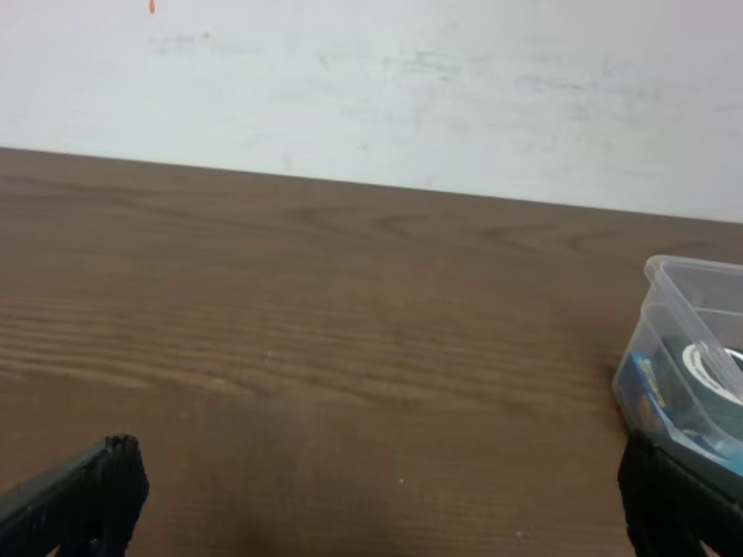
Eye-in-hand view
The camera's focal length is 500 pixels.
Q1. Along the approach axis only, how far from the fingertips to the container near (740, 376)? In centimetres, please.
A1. Approx. 12.4 cm.

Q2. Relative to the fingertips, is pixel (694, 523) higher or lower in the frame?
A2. Lower.

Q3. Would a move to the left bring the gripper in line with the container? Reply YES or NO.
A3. NO

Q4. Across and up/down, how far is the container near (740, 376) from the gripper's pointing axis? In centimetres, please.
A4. Right: 17.8 cm; down: 7.5 cm.

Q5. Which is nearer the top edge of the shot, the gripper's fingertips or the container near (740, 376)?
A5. The container near (740, 376).

